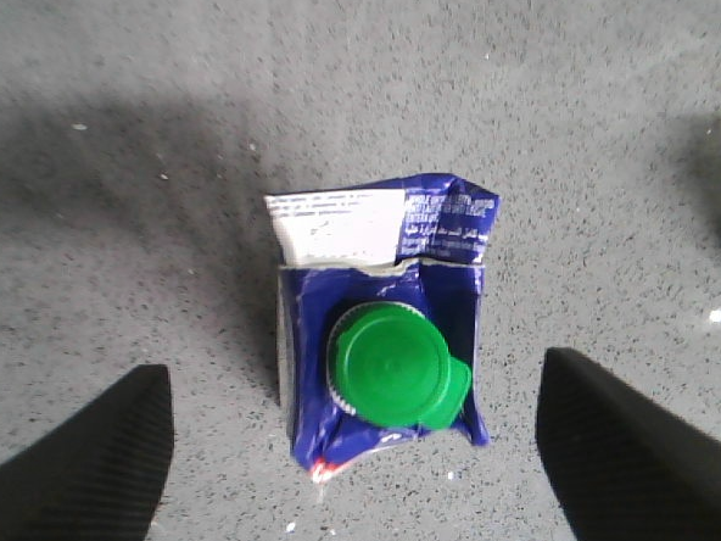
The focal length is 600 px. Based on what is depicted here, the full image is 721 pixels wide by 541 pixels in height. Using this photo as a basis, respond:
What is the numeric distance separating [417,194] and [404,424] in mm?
65

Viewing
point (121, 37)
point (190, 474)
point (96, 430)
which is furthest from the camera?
point (121, 37)

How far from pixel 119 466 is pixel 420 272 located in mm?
105

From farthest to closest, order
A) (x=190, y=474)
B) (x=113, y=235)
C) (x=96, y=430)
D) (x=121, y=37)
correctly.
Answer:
(x=121, y=37) → (x=113, y=235) → (x=190, y=474) → (x=96, y=430)

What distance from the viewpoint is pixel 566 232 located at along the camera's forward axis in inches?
15.22

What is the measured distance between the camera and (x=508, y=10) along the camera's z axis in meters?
0.418

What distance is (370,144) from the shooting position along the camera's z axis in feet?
1.276

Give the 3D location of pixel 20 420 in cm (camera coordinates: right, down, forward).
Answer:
(-18.6, 8.2, 33.9)

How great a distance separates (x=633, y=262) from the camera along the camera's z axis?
0.385 m

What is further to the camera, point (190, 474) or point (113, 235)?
point (113, 235)

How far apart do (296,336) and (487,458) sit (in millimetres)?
226

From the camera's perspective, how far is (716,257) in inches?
15.36

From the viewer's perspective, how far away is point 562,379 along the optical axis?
0.100 m

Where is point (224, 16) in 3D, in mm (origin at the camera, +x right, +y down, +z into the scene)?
(-91, -171, 398)

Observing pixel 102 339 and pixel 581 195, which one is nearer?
pixel 102 339

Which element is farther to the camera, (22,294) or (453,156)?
(453,156)

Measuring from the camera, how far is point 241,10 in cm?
40.0

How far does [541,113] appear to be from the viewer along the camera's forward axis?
0.403 meters

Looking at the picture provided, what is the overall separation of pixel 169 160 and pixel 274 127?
69mm

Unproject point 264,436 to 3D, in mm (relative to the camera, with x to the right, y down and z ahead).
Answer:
(-54, 94, 346)

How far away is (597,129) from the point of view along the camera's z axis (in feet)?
1.324

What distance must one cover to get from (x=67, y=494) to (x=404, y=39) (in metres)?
0.388

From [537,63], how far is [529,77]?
1.3cm
